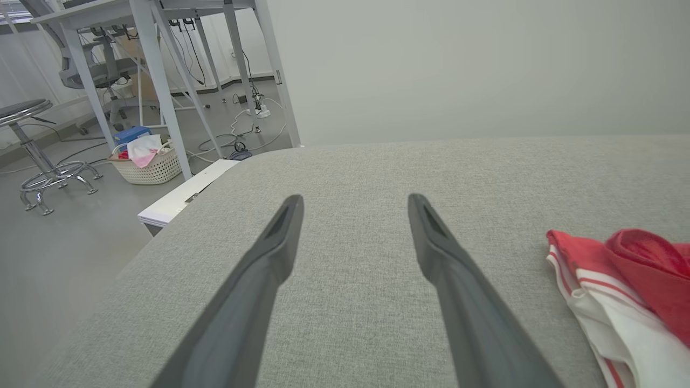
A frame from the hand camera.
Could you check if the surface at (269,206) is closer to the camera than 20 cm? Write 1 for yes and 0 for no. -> 0
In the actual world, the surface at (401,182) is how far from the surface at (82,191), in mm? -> 1867 mm
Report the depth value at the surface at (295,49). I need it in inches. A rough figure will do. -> 25 in
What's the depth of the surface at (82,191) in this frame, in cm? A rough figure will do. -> 140 cm
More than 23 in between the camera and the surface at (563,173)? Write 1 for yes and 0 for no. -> 0
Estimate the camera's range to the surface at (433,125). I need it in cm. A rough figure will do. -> 68 cm
